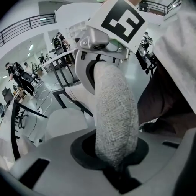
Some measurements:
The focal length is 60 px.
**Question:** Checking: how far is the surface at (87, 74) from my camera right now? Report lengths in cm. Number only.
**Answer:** 12.0

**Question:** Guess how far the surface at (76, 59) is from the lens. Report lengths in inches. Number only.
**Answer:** 3.8

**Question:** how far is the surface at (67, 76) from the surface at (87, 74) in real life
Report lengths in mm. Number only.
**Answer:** 2215

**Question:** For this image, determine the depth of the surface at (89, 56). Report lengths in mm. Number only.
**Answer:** 97

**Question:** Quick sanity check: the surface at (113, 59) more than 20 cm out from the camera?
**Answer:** no

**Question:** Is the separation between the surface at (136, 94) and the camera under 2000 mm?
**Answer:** yes

